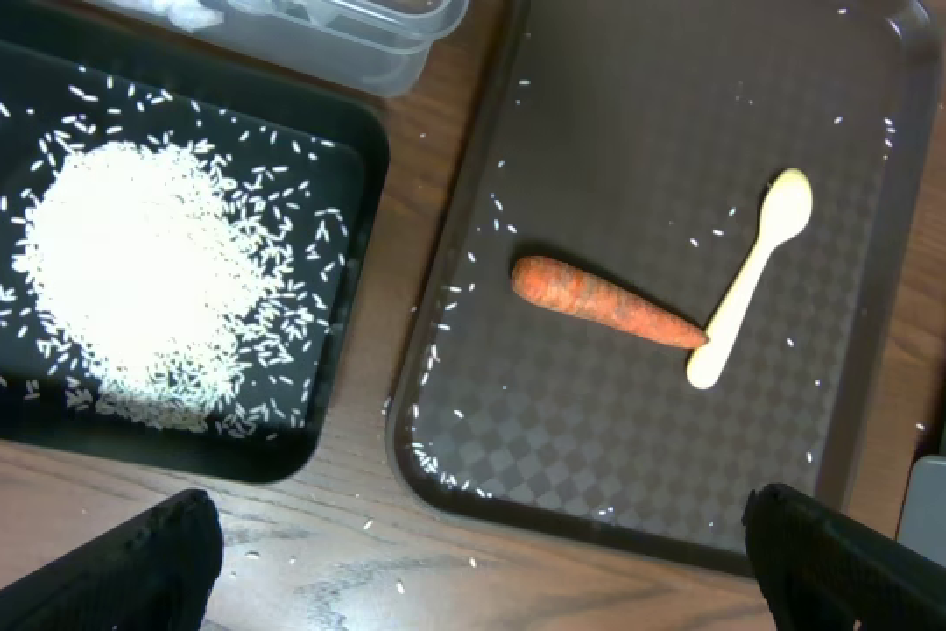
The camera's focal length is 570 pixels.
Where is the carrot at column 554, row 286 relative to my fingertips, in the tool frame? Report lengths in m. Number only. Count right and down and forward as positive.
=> (0.041, 0.049, 0.214)
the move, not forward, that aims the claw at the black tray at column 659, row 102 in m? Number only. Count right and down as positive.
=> (0.112, -0.036)
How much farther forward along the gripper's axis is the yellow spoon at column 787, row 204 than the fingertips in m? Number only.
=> 0.296
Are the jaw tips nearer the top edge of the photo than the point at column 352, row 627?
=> yes
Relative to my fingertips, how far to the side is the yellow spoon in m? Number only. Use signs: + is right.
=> 0.202
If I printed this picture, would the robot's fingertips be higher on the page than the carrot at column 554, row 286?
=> no
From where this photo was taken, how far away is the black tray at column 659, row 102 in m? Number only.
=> 0.353
